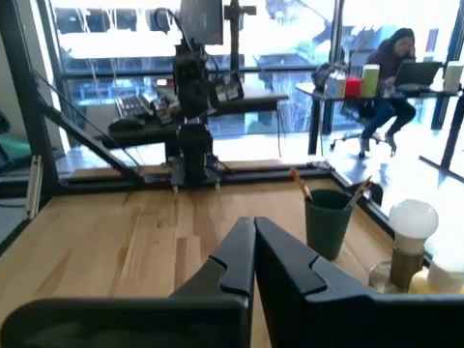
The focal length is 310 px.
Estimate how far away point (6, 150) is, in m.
3.15
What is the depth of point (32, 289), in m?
0.48
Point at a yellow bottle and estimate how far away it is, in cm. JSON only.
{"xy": [440, 279], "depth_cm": 27.3}
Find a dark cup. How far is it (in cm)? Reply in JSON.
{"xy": [329, 216], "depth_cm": 48.9}
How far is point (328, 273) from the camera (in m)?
0.07
